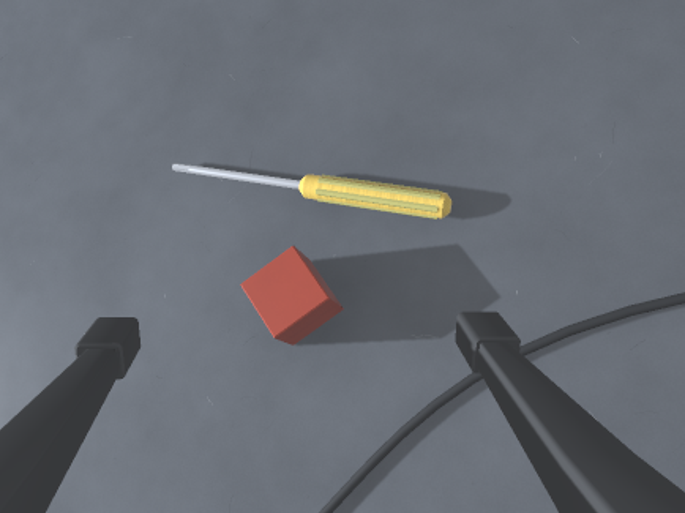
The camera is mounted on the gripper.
- which one closer to camera, the block at [291, 297] or pixel [54, 43]?
(A) pixel [54, 43] (B) the block at [291, 297]
- (B)
- which one closer to camera, the screwdriver at [348, 191] or pixel [265, 26]?
(A) the screwdriver at [348, 191] (B) pixel [265, 26]
- (A)
- which one closer to camera, pixel [632, 303] or pixel [32, 67]?
(A) pixel [32, 67] (B) pixel [632, 303]
- (B)
- which one closer to camera, pixel [551, 280] or pixel [35, 196]?
(A) pixel [551, 280] (B) pixel [35, 196]
- (A)
- I'd like the distance from the camera to pixel [610, 11].
(A) 143 millimetres (B) 310 millimetres
- (B)
- Say how far the screwdriver at [348, 191] is from pixel [35, 196].
(A) 39 millimetres (B) 409 millimetres (C) 186 millimetres (D) 85 millimetres
- (C)
